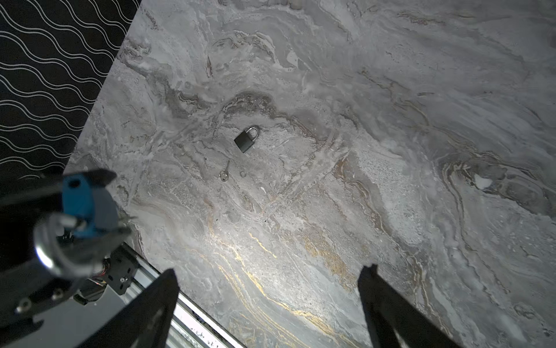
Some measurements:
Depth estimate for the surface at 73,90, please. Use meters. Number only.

0.523

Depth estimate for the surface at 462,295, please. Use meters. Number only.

0.271

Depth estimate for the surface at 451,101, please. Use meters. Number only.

0.303

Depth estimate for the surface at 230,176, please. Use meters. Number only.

0.388

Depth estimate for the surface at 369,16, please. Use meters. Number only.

0.353

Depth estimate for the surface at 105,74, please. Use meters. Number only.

0.571

